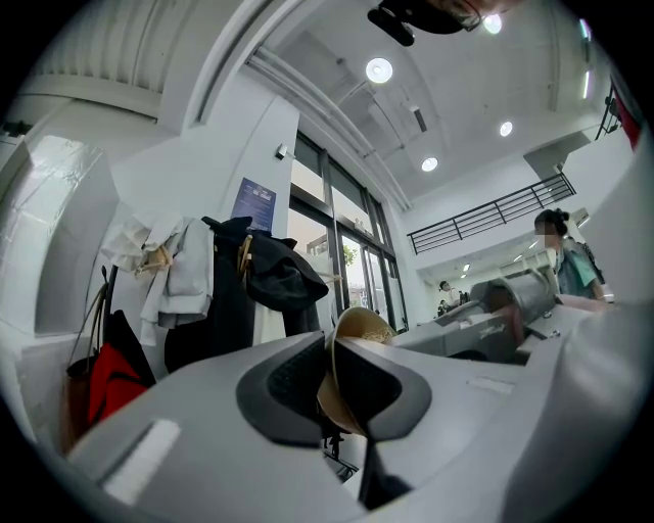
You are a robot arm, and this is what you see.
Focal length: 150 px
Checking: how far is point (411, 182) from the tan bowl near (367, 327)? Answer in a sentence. The estimated distance from the tan bowl near (367, 327) to point (411, 182) is 6.44 m.
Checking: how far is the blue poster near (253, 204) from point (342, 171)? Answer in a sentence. The estimated distance from point (342, 171) to the blue poster near (253, 204) is 3.46 m.
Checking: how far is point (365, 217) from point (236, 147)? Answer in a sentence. The estimated distance from point (236, 147) to point (365, 217) is 3.32 m.
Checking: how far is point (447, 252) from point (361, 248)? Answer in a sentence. The estimated distance from point (361, 248) to point (447, 252) is 3.56 m.
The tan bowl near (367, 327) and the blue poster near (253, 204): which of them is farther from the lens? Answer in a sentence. Out of the tan bowl near (367, 327) and the blue poster near (253, 204), the one further from the camera is the blue poster.
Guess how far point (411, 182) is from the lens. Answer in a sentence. Seen from the camera, point (411, 182) lies at a depth of 4.96 m.
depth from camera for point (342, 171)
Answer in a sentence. The distance from the camera to point (342, 171) is 3.75 m.
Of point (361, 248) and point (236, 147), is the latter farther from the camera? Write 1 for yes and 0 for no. 0
